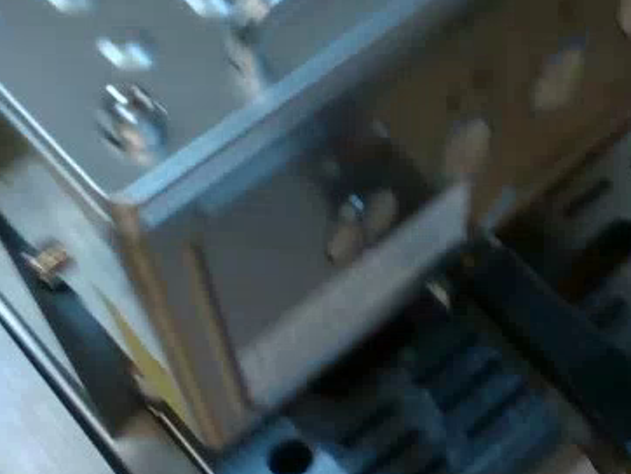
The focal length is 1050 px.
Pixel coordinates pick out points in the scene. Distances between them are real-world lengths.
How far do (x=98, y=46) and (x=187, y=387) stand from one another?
0.076 meters

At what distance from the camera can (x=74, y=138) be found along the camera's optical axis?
177 millimetres

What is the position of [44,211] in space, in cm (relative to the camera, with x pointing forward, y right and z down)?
(23.2, -5.8, -0.5)

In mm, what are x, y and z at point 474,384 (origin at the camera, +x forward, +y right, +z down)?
(439, 67, 62)

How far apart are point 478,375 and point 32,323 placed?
191 millimetres

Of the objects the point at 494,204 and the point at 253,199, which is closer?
the point at 253,199

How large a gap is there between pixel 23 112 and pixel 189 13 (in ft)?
0.110

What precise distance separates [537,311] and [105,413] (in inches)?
8.00

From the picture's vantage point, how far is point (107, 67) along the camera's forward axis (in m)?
0.184

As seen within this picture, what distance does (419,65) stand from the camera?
0.200 m

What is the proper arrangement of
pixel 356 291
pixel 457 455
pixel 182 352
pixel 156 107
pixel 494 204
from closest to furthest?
pixel 156 107
pixel 182 352
pixel 356 291
pixel 494 204
pixel 457 455

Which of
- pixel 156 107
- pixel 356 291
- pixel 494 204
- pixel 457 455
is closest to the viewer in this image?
pixel 156 107

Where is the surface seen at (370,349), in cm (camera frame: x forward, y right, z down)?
(45.3, 2.4, 4.8)

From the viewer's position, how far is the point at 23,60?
7.30 inches

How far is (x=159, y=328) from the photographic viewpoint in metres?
0.203

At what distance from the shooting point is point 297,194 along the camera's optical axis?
19.9 cm

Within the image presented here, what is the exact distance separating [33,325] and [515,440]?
0.209 m

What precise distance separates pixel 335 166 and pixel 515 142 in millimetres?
67

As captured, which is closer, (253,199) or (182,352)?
(253,199)

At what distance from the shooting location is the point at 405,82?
200 millimetres

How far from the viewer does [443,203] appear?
0.247m

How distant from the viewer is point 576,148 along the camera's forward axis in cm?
28.1

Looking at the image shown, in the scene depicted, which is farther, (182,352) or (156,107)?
(182,352)
